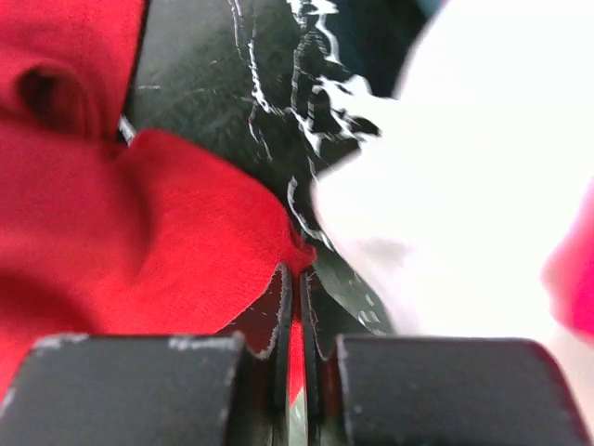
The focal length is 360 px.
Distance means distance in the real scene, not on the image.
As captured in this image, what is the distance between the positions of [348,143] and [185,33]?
3.14 inches

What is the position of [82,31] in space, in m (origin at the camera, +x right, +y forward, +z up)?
(-0.088, 0.144, 0.078)

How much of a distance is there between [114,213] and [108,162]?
0.071 feet

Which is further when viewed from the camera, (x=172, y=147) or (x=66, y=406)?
(x=172, y=147)

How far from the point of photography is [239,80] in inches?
5.87

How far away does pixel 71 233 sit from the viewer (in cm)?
14.7

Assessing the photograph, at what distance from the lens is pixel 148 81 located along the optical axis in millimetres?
150

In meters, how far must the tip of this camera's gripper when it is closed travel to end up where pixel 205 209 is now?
0.047

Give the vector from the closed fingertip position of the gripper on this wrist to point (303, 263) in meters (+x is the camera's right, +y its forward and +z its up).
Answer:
(0.003, 0.005, 0.004)

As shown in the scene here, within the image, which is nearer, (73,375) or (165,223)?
(73,375)

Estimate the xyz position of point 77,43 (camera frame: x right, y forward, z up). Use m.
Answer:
(-0.090, 0.144, 0.074)

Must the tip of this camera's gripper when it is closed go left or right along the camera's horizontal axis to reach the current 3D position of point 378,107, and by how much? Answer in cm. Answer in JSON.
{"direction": "right", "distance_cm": 3.4}

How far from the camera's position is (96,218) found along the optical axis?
0.147 meters

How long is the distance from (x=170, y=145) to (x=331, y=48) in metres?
0.078

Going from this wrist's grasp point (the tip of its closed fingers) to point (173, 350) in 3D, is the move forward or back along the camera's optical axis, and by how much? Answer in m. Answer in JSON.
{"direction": "back", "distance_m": 0.116}

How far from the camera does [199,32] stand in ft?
0.476

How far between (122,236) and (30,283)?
43 mm

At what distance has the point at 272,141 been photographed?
6.10 inches

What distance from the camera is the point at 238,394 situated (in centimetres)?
3.7

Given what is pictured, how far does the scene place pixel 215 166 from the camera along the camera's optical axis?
15.5 cm

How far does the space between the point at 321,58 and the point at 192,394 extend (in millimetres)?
143

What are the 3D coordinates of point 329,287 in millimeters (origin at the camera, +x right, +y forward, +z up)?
(14, 171, -28)

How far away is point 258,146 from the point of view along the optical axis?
0.510 ft

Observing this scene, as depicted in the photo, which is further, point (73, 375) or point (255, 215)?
point (255, 215)

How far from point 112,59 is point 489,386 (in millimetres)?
170
